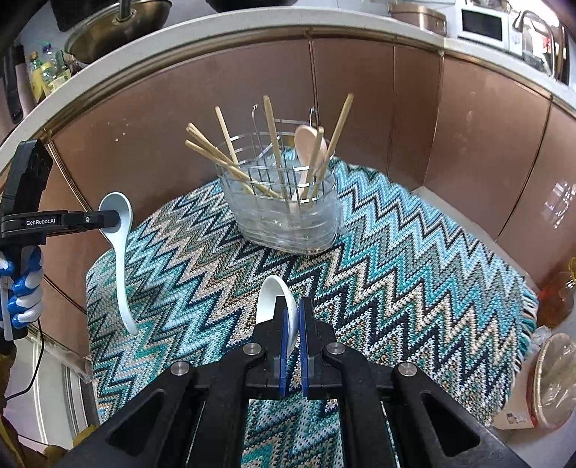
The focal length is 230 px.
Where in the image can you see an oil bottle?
(558, 296)

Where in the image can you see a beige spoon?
(306,146)

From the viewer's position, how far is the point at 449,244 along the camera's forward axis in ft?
0.917

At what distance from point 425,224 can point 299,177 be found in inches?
8.83

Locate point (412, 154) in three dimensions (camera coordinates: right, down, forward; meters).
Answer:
(0.490, -0.322, 0.790)

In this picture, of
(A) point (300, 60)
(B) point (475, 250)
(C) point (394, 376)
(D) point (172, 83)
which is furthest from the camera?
(A) point (300, 60)

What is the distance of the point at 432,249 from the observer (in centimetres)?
27.8

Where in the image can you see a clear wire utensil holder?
[284, 210]

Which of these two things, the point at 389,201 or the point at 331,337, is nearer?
the point at 331,337

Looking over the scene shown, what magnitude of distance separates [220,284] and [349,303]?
15.9cm

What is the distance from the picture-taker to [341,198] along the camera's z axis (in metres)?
0.376

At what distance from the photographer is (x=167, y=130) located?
36.6 cm

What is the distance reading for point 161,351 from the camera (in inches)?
8.71

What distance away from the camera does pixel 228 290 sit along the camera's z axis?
275 millimetres

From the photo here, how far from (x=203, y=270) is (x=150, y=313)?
9.8 cm

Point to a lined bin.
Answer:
(558, 379)

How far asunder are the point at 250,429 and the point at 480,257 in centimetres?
36.5

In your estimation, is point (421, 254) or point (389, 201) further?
point (389, 201)

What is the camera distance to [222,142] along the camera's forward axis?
1.446ft

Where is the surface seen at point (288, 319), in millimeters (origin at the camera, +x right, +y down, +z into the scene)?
(0, 39, 102)

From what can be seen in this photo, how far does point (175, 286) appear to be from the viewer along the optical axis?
0.947 ft
